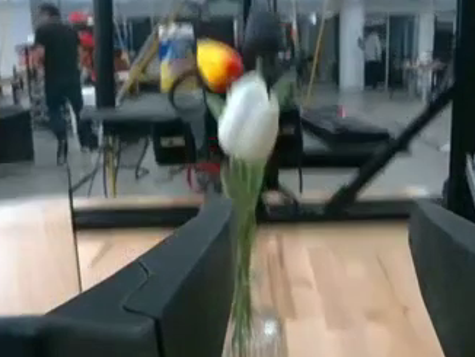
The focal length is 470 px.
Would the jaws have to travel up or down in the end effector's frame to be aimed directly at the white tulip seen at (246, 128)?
down
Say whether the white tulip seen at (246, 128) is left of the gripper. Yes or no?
yes
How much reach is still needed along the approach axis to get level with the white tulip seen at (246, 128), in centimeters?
16.0
